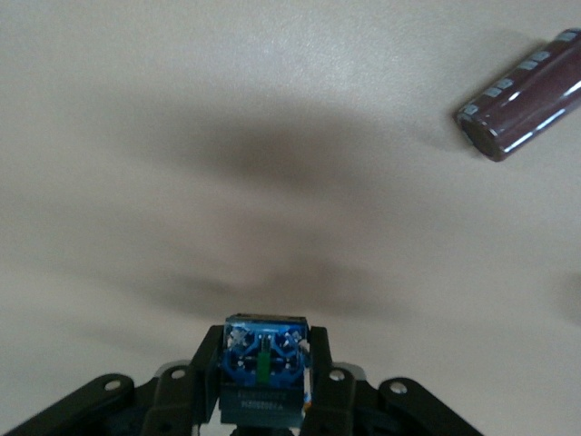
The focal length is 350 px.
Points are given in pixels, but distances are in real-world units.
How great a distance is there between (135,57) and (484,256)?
208mm

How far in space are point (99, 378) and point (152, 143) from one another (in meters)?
0.114

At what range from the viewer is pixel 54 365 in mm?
232

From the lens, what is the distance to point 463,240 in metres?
0.189

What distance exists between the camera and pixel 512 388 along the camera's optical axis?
0.718 ft

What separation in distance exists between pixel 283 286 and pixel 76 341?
0.141 m

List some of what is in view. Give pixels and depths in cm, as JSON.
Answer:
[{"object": "dark maroon cylinder", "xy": [521, 95], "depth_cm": 14.3}]

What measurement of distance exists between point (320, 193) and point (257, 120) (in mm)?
49

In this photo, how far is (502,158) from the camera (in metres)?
0.154

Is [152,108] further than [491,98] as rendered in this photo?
Yes

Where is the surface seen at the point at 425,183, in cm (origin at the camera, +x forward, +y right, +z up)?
(18.1, 6.8, 1.8)

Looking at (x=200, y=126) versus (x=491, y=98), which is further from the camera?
(x=200, y=126)

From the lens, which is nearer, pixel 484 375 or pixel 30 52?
pixel 30 52

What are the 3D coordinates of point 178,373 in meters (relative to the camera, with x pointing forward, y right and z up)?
(0.117, -0.038, -0.052)

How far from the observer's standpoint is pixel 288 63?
0.166m

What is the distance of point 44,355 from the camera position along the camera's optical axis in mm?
229

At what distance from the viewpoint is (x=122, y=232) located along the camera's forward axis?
198mm

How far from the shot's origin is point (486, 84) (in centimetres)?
16.4
